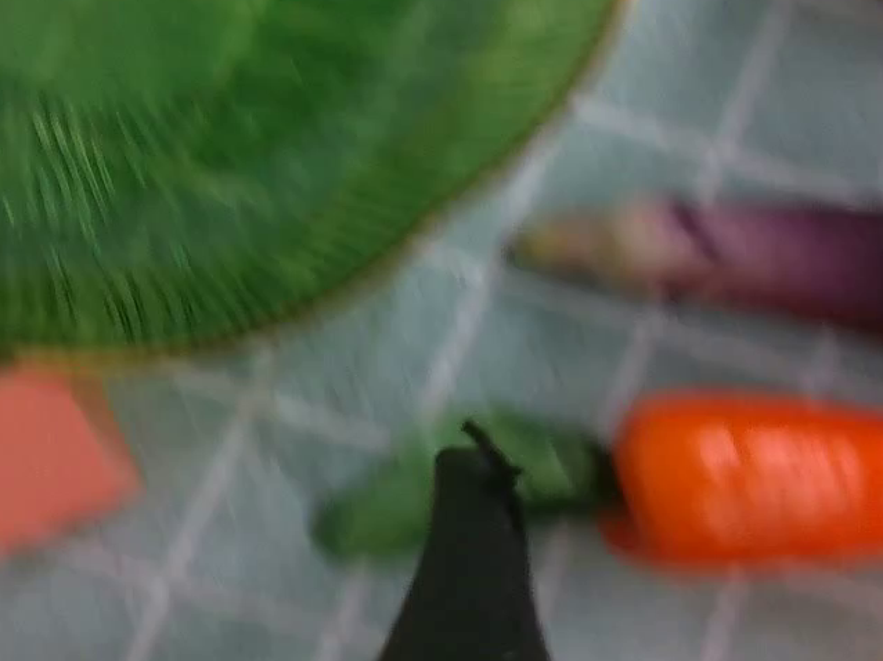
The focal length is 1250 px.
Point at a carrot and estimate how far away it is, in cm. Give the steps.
Location: (763, 479)
Edge pixels: (869, 412), (869, 556)
Size in pixels = 556 - 412 = 144 px
Physical size ≈ 3.0 cm
Depth = focal length · physical size / size in pixels = 1250 · 3.0 / 144 = 26.0 cm
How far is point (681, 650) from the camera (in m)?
0.286
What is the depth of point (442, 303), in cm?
30.3
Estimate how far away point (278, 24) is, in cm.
32.4
